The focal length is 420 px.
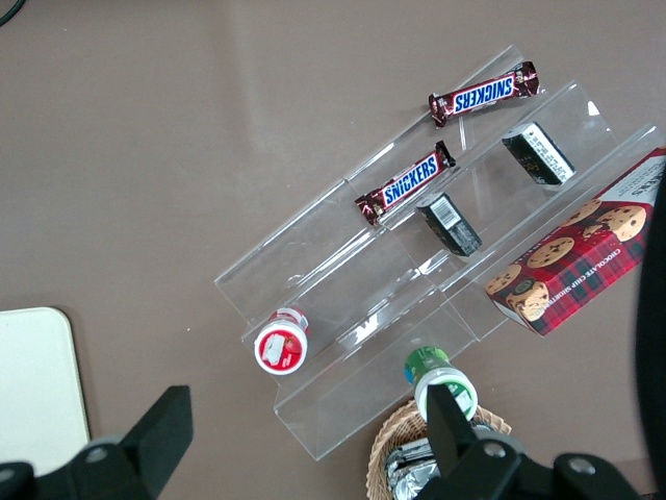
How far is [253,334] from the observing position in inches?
20.79

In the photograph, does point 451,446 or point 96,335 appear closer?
point 451,446

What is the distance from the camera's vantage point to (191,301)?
1.947 ft

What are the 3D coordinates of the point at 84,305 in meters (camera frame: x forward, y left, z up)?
(0.591, 0.362, -0.084)

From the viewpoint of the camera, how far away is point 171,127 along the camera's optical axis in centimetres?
57.0

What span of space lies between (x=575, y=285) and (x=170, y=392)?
34.4 centimetres

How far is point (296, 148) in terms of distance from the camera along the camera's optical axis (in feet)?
1.899

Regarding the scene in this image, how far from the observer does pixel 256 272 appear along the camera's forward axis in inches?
23.16

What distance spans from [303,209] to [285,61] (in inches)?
7.97

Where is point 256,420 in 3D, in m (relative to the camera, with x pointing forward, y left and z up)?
(0.613, 0.123, -0.257)

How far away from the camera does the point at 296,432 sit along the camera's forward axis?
50.9 centimetres

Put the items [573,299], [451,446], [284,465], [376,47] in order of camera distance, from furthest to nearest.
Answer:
[284,465] > [376,47] > [573,299] > [451,446]

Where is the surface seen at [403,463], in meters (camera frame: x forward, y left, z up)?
(0.565, -0.087, -0.294)

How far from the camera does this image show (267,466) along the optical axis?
2.039 feet

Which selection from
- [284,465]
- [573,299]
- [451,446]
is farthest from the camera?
[284,465]

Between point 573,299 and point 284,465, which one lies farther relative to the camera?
point 284,465

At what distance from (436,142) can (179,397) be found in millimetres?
511

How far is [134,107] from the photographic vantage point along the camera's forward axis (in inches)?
22.30

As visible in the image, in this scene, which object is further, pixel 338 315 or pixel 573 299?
pixel 338 315

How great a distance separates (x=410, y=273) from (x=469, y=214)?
4.70 inches

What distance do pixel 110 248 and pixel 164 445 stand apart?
54.0 cm

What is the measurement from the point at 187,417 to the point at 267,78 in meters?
0.520

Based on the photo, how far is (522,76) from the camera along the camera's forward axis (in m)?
0.517
